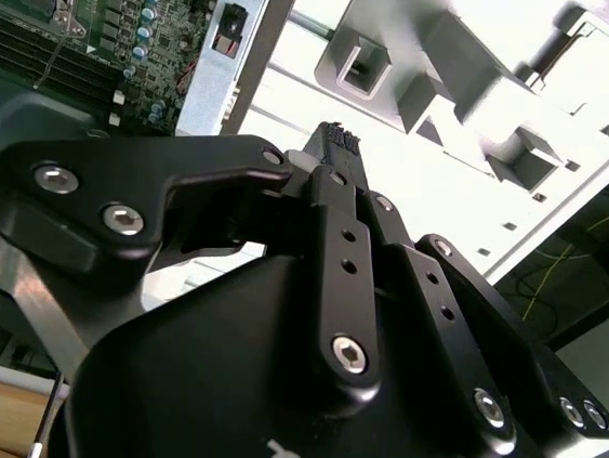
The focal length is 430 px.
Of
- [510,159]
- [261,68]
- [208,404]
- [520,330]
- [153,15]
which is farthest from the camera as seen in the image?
[510,159]

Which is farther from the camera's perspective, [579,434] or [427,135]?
[427,135]

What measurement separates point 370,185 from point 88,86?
256mm

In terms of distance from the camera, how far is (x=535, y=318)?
1.733m

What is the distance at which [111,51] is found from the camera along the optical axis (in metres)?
0.317

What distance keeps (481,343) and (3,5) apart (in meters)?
0.370

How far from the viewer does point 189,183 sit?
94mm

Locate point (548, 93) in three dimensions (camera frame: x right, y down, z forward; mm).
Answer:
(189, -105, 332)

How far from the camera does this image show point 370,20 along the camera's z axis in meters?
0.315

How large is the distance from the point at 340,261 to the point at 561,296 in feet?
6.072

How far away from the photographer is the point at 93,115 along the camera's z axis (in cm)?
34.7

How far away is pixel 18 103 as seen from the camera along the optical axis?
324 millimetres

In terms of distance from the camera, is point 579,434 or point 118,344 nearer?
point 118,344

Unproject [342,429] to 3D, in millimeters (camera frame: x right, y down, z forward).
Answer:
(6, 32, 67)

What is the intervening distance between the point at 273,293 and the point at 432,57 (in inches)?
10.76

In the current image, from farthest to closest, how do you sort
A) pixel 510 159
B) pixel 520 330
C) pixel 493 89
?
pixel 510 159 → pixel 493 89 → pixel 520 330

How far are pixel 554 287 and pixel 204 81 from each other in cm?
175.9

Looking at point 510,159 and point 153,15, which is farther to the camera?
point 510,159

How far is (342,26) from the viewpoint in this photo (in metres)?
0.318

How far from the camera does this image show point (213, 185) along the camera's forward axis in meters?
0.100

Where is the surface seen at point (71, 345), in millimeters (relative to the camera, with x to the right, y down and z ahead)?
(-37, 19, 68)

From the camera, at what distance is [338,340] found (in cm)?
7.2

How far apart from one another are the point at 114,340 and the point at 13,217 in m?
0.029
